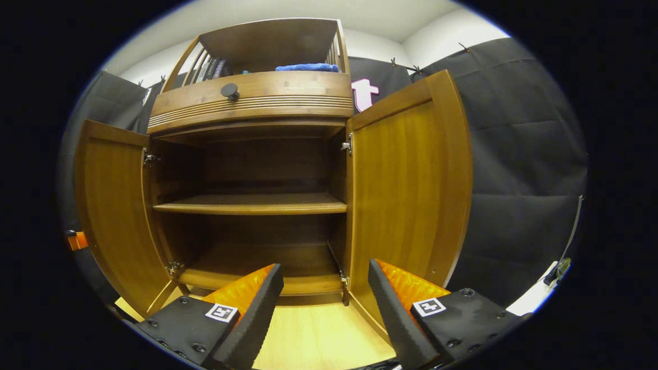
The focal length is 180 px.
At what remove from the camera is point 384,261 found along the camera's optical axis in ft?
0.996

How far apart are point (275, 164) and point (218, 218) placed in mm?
421

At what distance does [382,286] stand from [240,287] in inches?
3.77

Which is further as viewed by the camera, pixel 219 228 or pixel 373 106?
pixel 219 228

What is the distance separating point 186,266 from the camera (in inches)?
18.05

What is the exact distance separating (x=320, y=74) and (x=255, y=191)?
1.978 feet

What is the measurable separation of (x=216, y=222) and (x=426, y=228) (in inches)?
34.93

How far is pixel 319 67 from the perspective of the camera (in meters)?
0.421

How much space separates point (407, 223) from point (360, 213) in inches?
6.40

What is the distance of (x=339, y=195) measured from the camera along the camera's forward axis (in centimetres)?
57.5

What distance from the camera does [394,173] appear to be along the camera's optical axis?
0.909ft

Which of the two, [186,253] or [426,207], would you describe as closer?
[426,207]

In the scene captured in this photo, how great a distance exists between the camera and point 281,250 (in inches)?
31.10

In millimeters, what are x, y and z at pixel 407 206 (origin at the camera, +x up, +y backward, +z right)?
(-36, -248, 115)

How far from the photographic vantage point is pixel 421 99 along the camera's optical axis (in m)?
0.190

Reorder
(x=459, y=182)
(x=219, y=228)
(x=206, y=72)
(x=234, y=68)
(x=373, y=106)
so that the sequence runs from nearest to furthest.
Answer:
(x=459, y=182) < (x=373, y=106) < (x=206, y=72) < (x=234, y=68) < (x=219, y=228)

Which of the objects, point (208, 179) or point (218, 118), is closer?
point (218, 118)

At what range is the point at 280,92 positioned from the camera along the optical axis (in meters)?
0.376

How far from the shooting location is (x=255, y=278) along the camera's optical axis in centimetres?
11.1

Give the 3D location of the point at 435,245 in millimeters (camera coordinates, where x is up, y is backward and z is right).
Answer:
(-83, -186, 134)

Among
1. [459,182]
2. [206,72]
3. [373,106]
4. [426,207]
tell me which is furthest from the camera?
[206,72]

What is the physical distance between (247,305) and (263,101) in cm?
43.6

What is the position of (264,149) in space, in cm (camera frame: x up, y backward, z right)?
(18.2, -76.2, -28.8)
